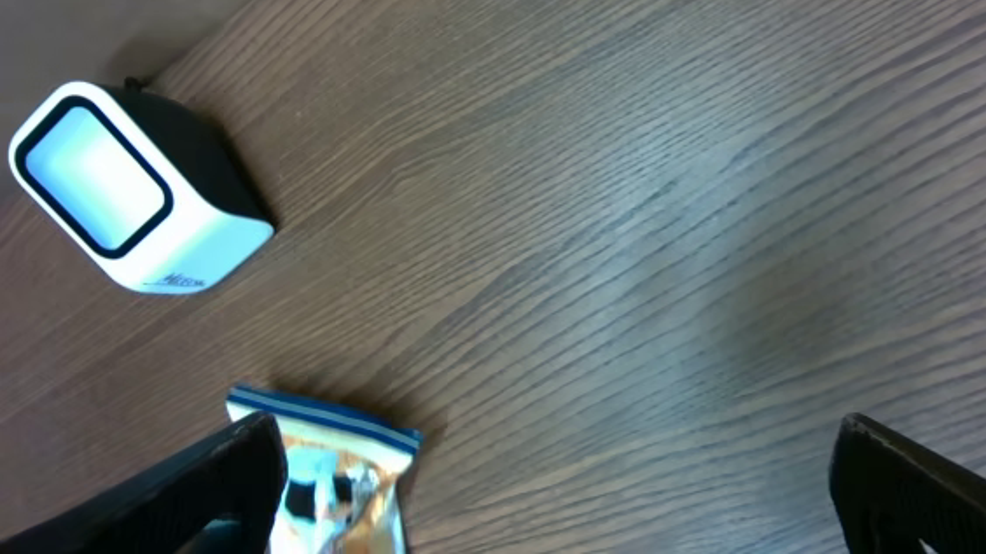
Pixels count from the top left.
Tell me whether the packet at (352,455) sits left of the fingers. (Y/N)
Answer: Y
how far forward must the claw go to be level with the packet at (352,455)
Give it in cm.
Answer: 18.9 cm
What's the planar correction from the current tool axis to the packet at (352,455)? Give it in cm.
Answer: 12.6 cm left and 19.7 cm down
